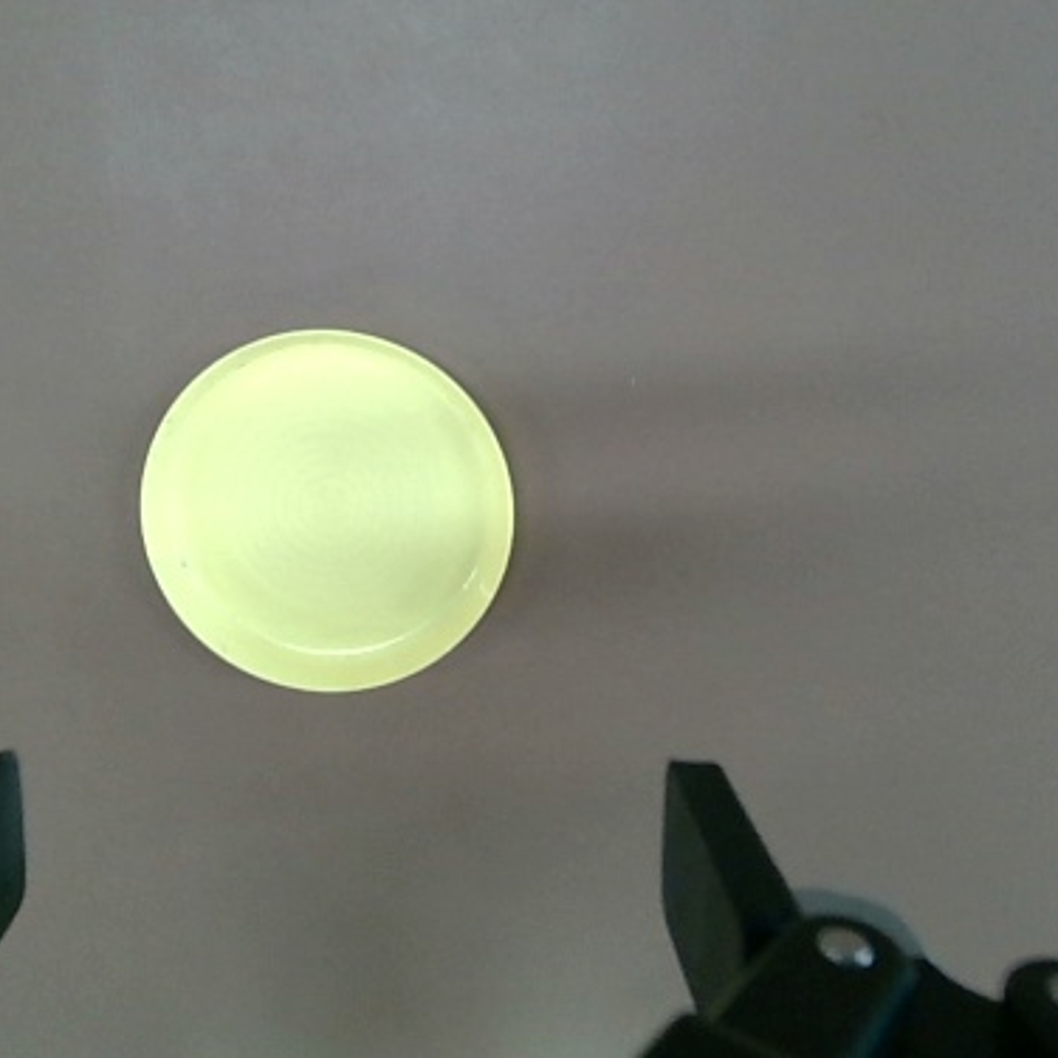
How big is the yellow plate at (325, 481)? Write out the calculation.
True span ≈ 18.6 cm
Opposite edges: (142, 510), (512, 510)
Span in the image = 512 - 142 = 370 px
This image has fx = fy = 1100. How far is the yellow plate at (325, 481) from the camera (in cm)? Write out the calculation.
Distance = focal length · true span / span in the image = 1100 · 18.6 / 370 = 55.3 cm
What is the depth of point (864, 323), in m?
0.531
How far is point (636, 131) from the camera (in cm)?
52.1
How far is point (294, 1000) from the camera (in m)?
0.605
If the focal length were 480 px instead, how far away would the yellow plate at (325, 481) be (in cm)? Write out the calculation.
Distance = focal length · true span / span in the image = 480 · 18.6 / 370 = 24.1 cm
